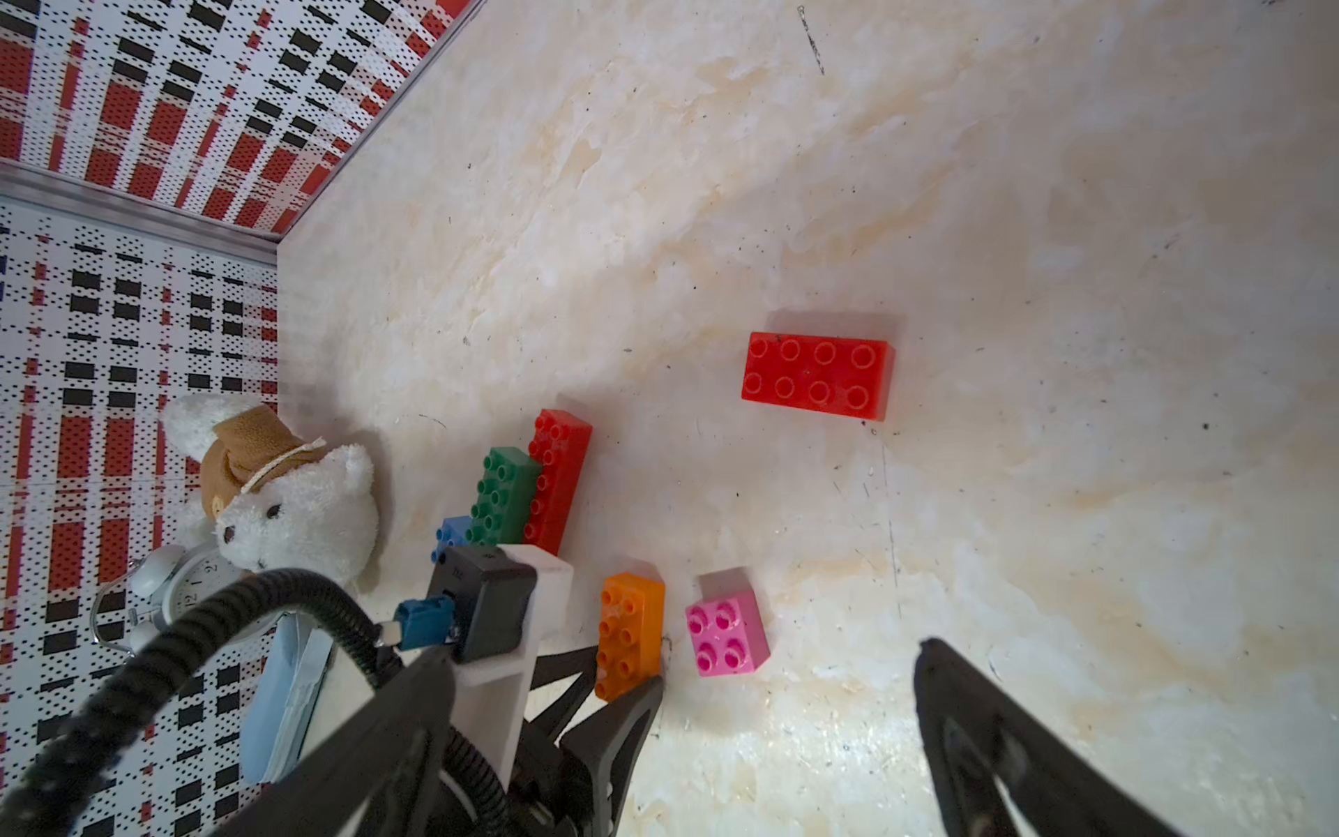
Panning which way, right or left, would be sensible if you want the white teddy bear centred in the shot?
left
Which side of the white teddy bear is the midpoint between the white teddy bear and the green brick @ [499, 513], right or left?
right
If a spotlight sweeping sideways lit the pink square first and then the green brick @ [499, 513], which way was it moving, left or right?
left
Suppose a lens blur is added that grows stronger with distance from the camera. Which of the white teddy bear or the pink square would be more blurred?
the white teddy bear
